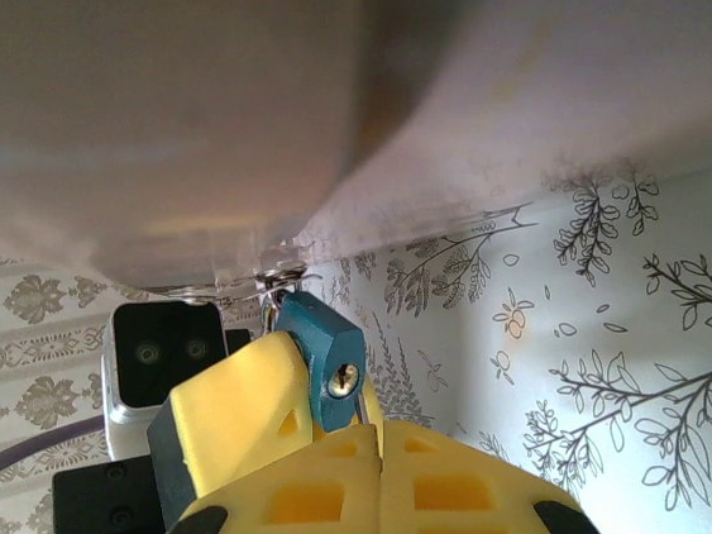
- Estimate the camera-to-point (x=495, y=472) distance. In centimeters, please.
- Roughly 7.0 centimeters
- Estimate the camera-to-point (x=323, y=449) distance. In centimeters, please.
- Roughly 8.0 centimeters
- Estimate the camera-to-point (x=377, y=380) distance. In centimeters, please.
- Roughly 24.8 centimeters
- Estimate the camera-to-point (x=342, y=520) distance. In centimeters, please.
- Roughly 6.1 centimeters
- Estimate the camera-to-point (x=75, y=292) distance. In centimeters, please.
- Roughly 70.7 centimeters
